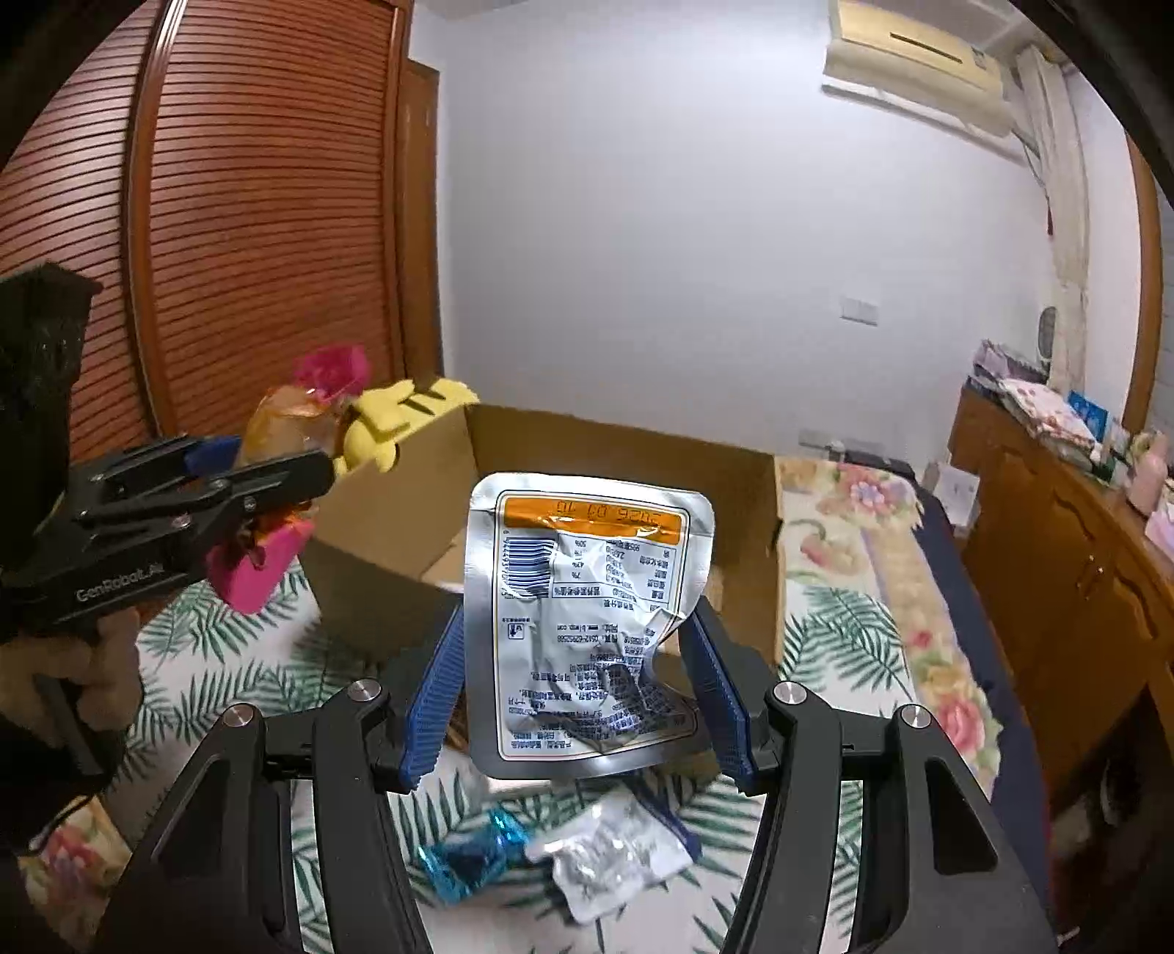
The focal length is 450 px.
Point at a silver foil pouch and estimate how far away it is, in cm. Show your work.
Location: (587, 624)
Opposite edges: (465, 623), (671, 635)
Apparent size = √((671 - 465)² + (635 - 623)²) = 206 px
Actual size ≈ 5.1 cm
Distance = focal length × actual size / apparent size = 450 × 5.1 / 206 = 11.1 cm
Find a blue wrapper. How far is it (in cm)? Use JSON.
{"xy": [469, 859], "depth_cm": 17.6}
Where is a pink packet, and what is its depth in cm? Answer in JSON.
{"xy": [257, 557], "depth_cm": 13.1}
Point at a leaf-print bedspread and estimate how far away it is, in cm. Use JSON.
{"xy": [843, 638], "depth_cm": 32.7}
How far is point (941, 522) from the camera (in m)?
0.939
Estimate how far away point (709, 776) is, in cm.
22.6
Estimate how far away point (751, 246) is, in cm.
157.0
